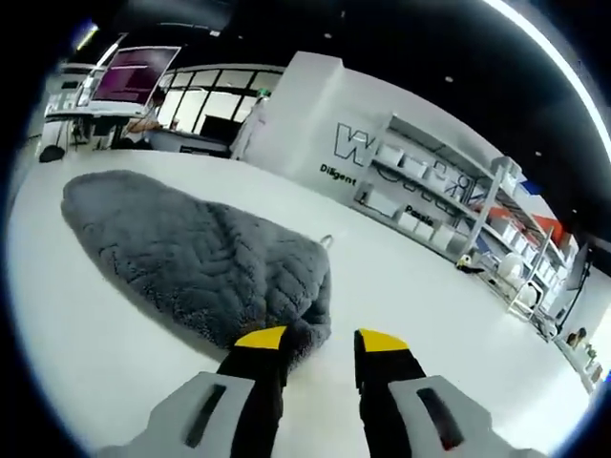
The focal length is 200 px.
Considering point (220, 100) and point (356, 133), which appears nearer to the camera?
point (356, 133)

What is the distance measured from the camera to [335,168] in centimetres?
263.4

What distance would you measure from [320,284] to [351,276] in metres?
0.150

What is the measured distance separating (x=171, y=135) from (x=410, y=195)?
311.9cm

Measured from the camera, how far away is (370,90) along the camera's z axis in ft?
7.333

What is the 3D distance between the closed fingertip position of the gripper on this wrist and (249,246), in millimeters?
86

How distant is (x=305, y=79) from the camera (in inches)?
85.69

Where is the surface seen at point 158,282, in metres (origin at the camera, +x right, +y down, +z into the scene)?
(-0.103, 0.029, 0.098)

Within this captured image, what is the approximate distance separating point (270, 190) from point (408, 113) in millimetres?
2685

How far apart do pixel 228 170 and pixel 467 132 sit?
3214 mm

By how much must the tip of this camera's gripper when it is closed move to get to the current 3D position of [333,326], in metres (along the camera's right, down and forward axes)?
(0.005, 0.027, 0.049)

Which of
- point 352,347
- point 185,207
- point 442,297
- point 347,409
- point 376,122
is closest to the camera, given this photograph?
point 347,409

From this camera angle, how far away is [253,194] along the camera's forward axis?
1.619 feet

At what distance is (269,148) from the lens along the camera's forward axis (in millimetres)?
2523

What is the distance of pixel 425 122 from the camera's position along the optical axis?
220.7 cm

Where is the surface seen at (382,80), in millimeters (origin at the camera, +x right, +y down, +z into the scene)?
(954, -2299, 2151)

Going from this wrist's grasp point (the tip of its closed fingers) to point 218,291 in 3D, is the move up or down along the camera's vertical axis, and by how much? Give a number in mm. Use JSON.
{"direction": "up", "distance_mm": 22}

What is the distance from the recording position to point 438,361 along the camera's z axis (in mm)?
170

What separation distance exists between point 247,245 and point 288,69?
320.8 centimetres

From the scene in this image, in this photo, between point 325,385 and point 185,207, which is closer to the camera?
point 325,385

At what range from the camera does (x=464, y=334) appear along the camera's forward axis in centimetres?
24.9

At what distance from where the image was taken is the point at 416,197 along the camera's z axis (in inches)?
98.18

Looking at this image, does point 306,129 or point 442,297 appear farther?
point 306,129

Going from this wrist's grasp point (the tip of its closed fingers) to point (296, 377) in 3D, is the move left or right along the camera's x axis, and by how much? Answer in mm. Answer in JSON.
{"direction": "left", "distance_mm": 25}

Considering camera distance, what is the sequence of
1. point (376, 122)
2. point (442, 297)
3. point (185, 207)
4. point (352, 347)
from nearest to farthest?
1. point (352, 347)
2. point (185, 207)
3. point (442, 297)
4. point (376, 122)

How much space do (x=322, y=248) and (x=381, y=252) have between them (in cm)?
33.1

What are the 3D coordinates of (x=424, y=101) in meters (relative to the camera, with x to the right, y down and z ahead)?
(1.557, -1.984, 2.110)
